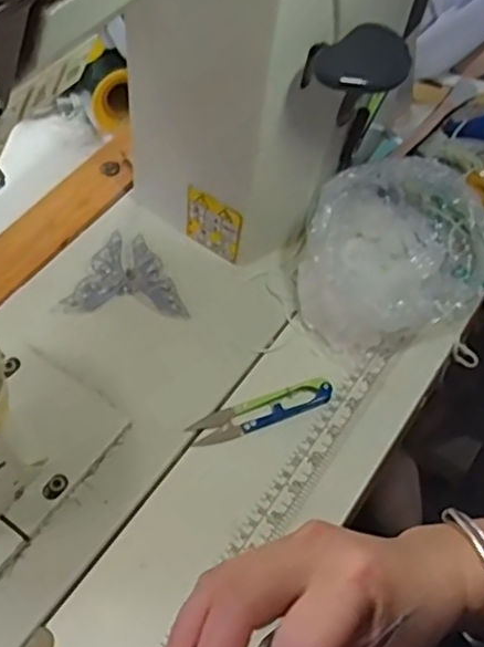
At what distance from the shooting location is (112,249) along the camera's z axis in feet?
1.777

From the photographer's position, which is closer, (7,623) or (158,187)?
(7,623)

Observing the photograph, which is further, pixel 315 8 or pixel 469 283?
pixel 469 283

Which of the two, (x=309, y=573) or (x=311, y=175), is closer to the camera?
(x=309, y=573)

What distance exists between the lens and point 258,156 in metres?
0.465

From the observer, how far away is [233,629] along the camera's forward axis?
26.1cm

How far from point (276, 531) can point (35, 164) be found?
43.2cm

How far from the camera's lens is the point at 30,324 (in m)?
0.504

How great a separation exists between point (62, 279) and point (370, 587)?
1.131 ft

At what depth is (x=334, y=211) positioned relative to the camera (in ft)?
1.644

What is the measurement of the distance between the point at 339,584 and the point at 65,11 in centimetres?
22.0

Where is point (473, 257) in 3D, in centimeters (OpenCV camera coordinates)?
(17.0, -4.9, 51.9)

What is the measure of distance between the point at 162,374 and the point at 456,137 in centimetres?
33.9

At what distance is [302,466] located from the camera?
470mm

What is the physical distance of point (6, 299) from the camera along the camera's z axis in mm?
515

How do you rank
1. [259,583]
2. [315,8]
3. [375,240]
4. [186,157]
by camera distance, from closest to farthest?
1. [259,583]
2. [315,8]
3. [186,157]
4. [375,240]

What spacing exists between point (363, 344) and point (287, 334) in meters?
0.056

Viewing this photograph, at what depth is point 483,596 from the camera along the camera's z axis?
1.035 feet

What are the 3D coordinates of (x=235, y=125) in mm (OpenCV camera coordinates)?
(-4, -128, 455)

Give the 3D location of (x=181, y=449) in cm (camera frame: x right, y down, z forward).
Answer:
(-4.1, 8.5, 47.6)

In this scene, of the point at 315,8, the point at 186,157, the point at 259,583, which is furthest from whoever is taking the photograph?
the point at 186,157

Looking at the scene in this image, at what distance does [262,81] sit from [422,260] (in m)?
0.199

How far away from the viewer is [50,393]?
0.479 meters
